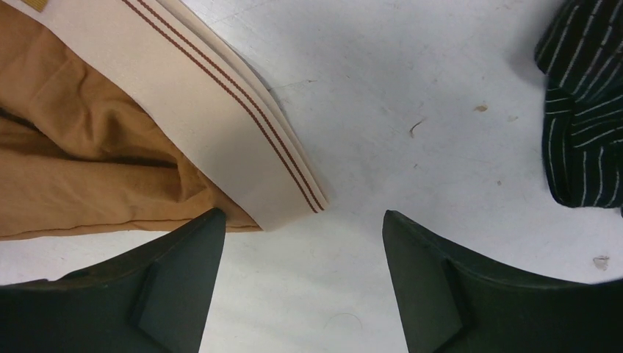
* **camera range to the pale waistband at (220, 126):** 13.8 centimetres
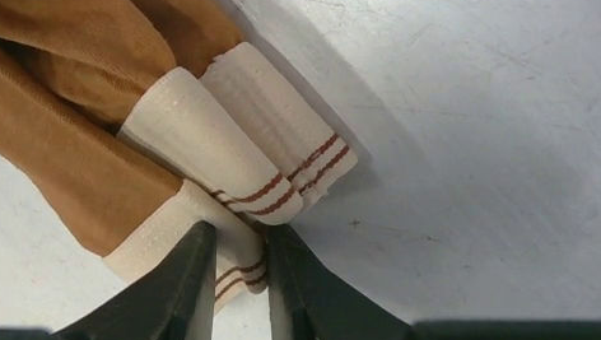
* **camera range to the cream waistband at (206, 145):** 12.4 centimetres
